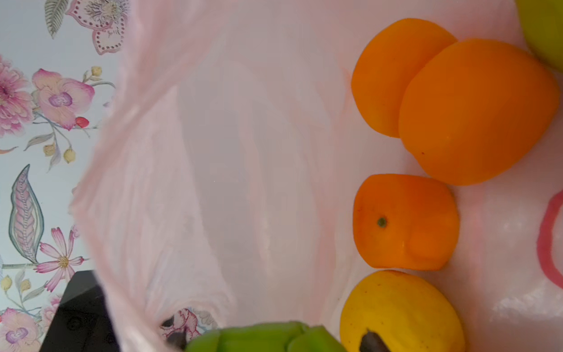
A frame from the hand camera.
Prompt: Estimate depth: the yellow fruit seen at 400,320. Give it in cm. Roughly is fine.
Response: around 19 cm

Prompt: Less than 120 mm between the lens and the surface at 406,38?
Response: no

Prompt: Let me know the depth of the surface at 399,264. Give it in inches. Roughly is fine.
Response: around 8 in

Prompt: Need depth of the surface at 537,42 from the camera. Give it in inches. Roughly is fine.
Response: around 6 in

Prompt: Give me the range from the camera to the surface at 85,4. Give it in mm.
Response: around 563 mm

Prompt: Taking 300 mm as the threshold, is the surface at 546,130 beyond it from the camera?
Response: no

